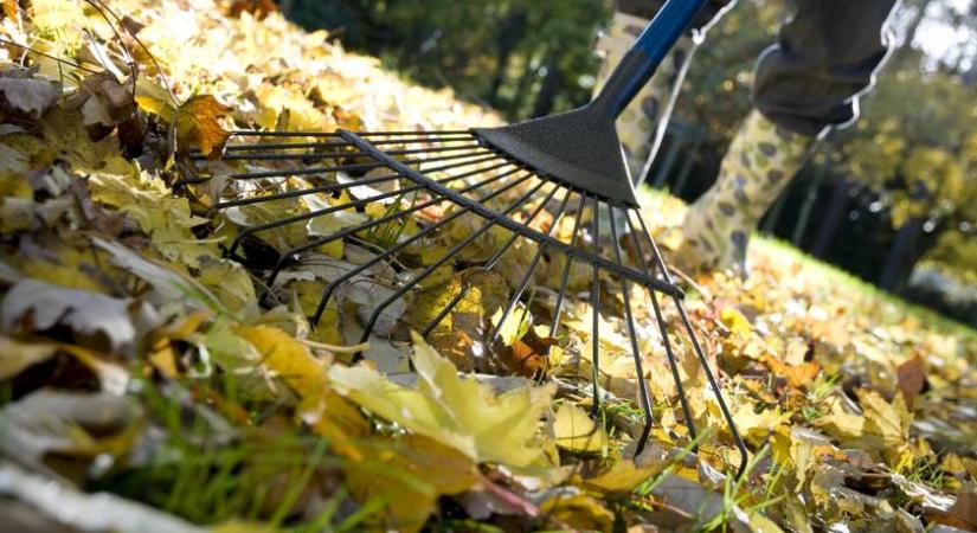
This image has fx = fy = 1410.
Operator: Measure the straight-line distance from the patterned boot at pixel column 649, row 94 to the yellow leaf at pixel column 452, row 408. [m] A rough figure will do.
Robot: 1.0
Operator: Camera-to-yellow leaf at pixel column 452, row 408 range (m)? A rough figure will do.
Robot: 0.8
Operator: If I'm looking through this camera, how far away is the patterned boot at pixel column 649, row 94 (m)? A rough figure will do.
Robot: 1.8
